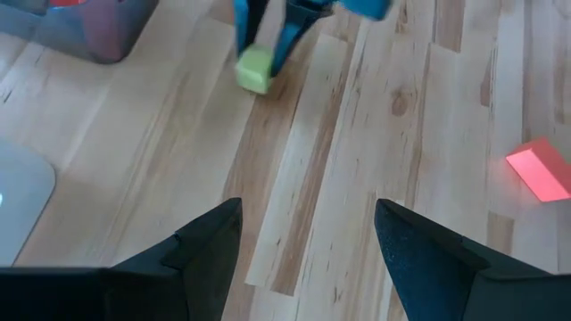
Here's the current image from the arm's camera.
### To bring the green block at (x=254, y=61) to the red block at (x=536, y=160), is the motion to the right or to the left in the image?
right

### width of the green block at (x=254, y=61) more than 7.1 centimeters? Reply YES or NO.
NO

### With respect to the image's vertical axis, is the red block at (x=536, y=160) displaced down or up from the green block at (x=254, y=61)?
down

